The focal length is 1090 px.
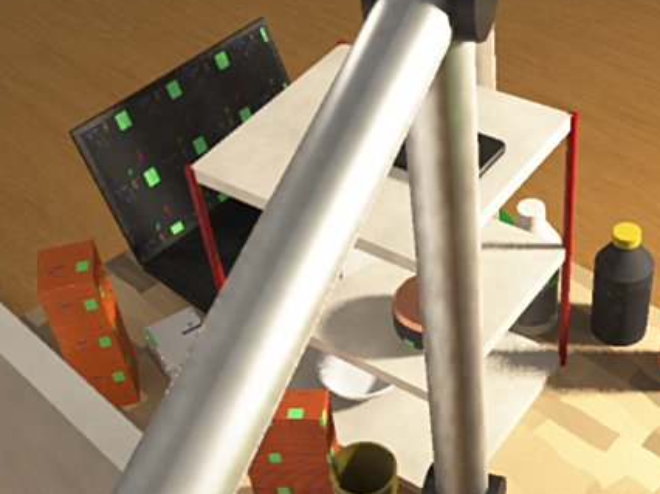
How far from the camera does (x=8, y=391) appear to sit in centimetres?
62.3

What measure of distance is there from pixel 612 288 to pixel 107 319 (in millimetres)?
562

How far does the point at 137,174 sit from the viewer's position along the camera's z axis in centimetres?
143.7

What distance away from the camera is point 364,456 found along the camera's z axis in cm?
108.4

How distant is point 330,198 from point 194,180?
0.53m

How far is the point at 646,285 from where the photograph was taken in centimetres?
120.9

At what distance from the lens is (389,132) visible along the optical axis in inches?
22.16

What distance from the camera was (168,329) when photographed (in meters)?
1.34

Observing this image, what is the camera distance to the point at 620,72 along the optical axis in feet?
8.99

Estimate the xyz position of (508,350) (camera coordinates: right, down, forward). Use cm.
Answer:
(21.0, 12.2, 126.3)

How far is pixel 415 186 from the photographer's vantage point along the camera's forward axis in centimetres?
72.7

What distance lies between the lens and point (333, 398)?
1242 mm

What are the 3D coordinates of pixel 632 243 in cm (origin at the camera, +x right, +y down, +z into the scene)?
(33.2, -0.3, 118.1)

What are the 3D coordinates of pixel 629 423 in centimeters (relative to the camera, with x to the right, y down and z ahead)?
(33.1, 19.5, 118.4)

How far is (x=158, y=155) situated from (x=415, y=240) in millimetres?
752
